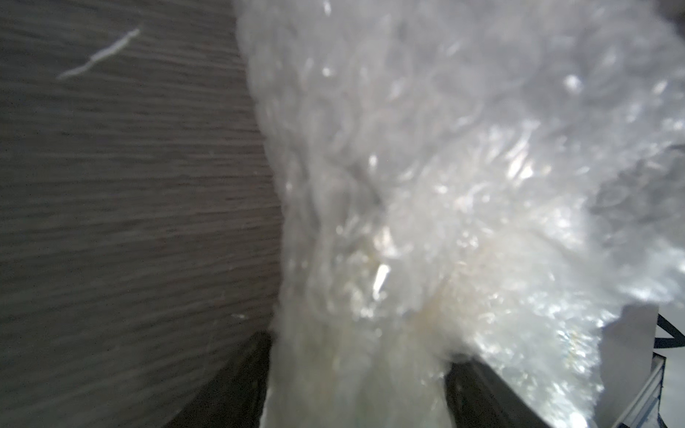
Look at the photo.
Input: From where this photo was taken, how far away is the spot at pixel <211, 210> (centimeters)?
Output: 8.3cm.
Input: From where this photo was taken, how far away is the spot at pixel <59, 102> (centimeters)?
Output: 6.4cm.
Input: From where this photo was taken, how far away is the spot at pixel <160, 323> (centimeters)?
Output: 8.0cm.
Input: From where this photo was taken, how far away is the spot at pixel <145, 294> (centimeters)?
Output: 7.8cm.
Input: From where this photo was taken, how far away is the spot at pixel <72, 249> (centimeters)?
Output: 6.9cm.
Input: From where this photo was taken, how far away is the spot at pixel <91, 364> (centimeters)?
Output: 7.4cm.
